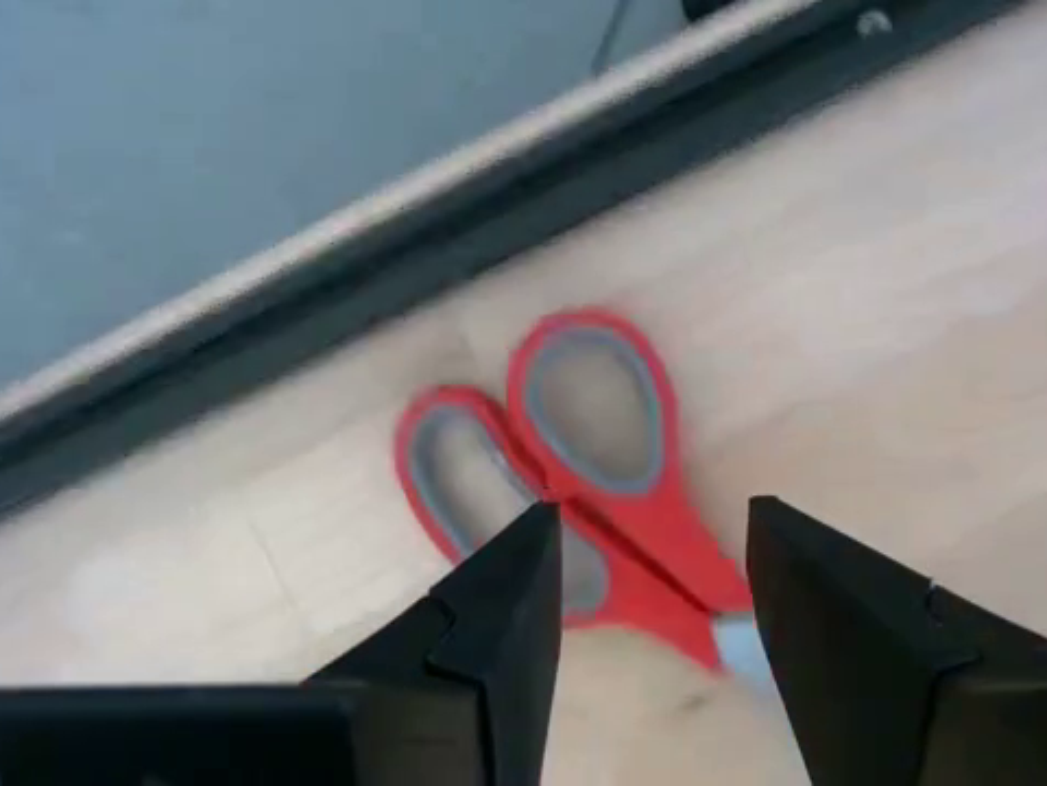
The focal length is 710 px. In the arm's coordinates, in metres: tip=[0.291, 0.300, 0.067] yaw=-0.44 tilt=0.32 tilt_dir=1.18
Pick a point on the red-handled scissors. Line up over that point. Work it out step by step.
Red-handled scissors: at (590, 492)
Going straight down, the gripper lands at: (629, 468)
Offset right in the picture ~ -0.010 m
Offset up in the picture ~ -0.006 m
Picture right, in the arm's axes = (cos(yaw), sin(yaw)) = (cos(-0.44), sin(-0.44)) = (0.905, -0.426)
Picture up, in the arm's axes = (-sin(yaw), cos(yaw)) = (0.426, 0.905)
Move = offset right * picture right + offset up * picture up = -0.010 * (0.905, -0.426) + (-0.006) * (0.426, 0.905) = (-0.012, -0.001) m
New position = tip + move = (0.291, 0.300) + (-0.012, -0.001) = (0.279, 0.299) m
Length of the move = sqrt((-0.012)**2 + (-0.001)**2) = 0.012 m
Lined up to begin with (within 0.02 m)? 0.012 < 0.02, so yes
